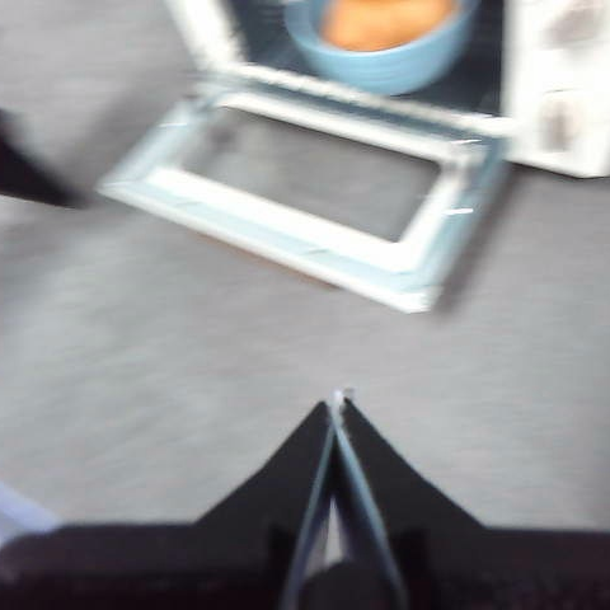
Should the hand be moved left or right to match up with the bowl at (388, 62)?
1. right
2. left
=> 1.
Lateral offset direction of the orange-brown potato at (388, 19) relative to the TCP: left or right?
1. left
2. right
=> 2.
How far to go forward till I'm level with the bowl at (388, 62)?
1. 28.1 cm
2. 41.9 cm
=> 1.
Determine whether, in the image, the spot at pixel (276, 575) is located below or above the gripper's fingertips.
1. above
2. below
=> 2.
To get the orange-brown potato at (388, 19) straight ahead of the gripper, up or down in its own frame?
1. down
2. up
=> 2.
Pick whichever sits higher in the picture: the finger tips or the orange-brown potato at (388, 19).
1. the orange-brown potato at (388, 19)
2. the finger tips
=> 1.
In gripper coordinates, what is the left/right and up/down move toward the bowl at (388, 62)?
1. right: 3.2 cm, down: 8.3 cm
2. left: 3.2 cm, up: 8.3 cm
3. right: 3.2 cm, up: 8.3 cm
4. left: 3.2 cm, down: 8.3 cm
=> 3.
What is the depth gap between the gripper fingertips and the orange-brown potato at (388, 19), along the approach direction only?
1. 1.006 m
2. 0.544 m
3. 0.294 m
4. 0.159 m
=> 3.
